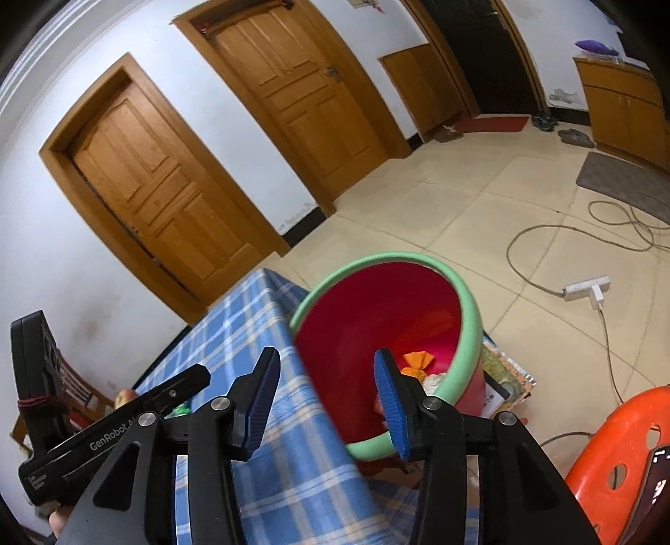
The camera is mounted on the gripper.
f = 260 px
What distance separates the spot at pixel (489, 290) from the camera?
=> 30.2 inches
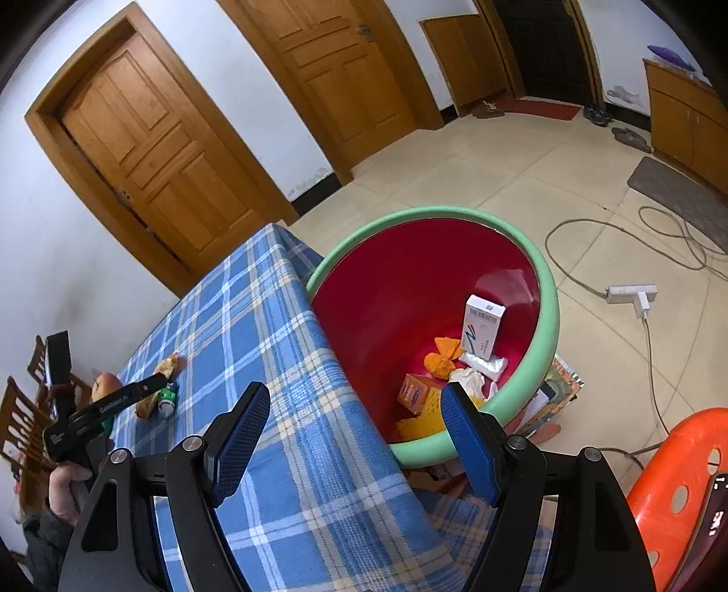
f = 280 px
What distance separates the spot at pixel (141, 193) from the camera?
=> 53.4 inches
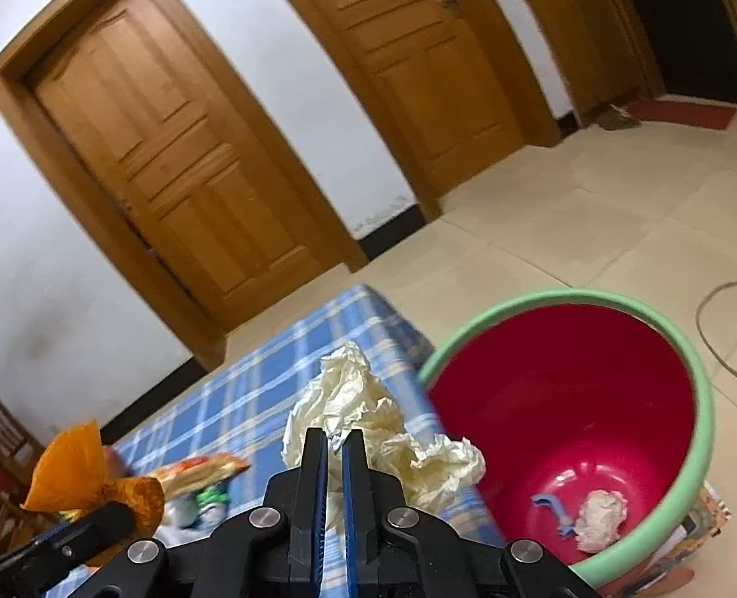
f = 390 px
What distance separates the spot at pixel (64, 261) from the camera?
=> 57.3 inches
